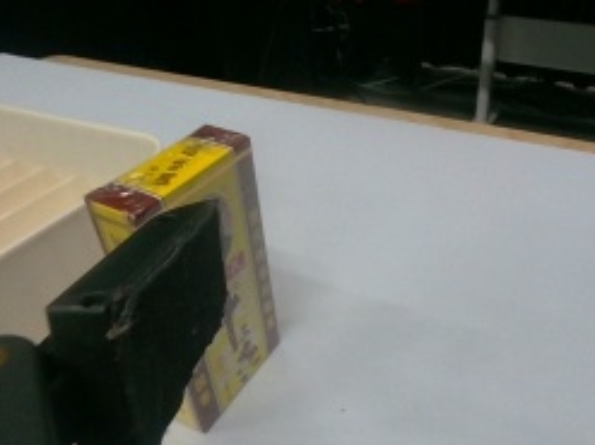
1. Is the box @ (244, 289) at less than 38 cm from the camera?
yes
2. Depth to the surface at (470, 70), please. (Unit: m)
1.916 m
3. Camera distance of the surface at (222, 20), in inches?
72.8 in
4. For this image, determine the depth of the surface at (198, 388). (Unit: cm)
23.0 cm
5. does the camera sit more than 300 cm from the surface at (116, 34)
no
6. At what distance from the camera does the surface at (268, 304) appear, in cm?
25.9 cm
